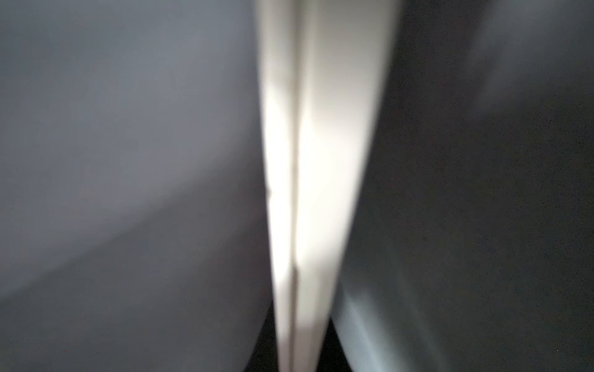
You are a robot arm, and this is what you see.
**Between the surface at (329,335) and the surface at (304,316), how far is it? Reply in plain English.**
Straight line: 1.3 centimeters.

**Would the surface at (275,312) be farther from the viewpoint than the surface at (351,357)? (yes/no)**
no

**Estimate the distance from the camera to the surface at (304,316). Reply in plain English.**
It's 7.9 centimeters away.

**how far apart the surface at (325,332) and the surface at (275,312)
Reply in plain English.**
The distance is about 2.0 centimeters.

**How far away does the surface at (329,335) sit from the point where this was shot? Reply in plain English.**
Roughly 6.9 centimeters.

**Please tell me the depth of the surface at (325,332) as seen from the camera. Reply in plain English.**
The depth is 7.0 centimeters.

